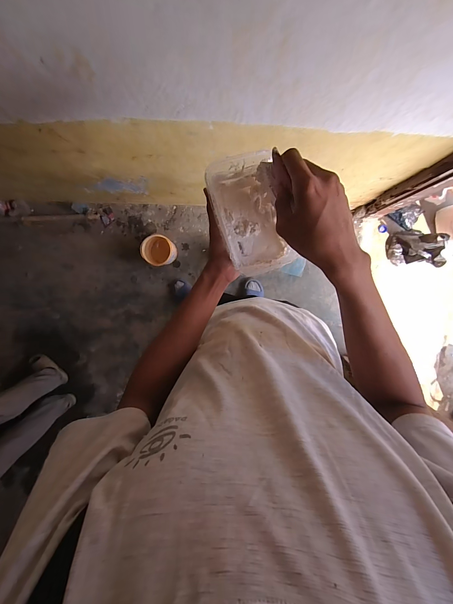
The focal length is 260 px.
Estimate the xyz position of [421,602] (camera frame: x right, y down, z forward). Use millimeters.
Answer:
(105, 163, 139)

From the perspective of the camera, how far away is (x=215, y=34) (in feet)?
1.315

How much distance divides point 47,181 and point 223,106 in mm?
1007

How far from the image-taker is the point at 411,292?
141.1 centimetres

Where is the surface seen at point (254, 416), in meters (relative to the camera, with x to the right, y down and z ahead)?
(0.029, 0.116, 0.259)

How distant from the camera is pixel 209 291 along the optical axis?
435 mm

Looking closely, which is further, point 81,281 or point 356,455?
point 81,281

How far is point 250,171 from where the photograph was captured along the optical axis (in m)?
0.410

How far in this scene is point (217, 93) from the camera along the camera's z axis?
54.3cm

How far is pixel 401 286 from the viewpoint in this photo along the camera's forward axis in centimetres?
142.6

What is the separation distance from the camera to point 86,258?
151.0cm

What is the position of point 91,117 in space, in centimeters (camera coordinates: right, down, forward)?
(-33.9, -46.4, 64.3)

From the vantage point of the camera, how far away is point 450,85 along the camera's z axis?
0.473m

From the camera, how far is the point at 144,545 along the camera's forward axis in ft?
0.535

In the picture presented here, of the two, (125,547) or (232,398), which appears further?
(232,398)

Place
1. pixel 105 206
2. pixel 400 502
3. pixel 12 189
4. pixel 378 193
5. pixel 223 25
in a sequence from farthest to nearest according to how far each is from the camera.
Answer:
pixel 105 206 > pixel 12 189 > pixel 378 193 > pixel 223 25 > pixel 400 502

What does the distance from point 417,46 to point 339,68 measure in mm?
115

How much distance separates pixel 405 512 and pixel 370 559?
50 millimetres

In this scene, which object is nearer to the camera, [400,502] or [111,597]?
[111,597]

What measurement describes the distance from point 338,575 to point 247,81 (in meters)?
0.688

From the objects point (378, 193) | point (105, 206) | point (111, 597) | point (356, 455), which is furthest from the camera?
point (105, 206)

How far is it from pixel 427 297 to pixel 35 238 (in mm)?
2228

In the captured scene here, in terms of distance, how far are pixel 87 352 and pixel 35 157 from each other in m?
1.072
